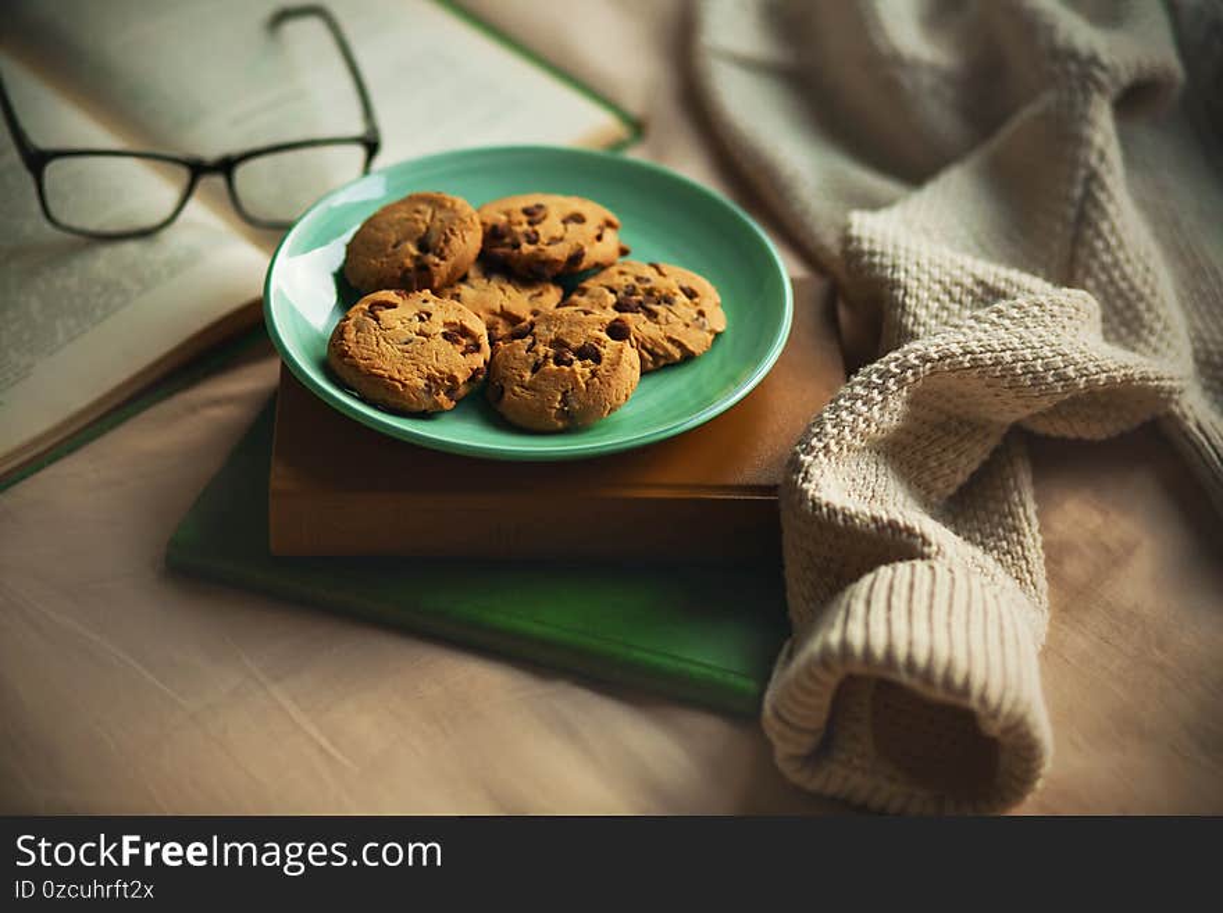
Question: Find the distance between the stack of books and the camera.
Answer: 0.64 m

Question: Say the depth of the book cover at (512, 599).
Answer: 0.62 m

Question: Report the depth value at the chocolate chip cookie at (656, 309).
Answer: 0.66 m

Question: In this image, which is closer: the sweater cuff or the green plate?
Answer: The sweater cuff

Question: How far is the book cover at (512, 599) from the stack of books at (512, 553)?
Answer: 0.02 m

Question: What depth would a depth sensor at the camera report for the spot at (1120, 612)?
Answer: 0.64 m

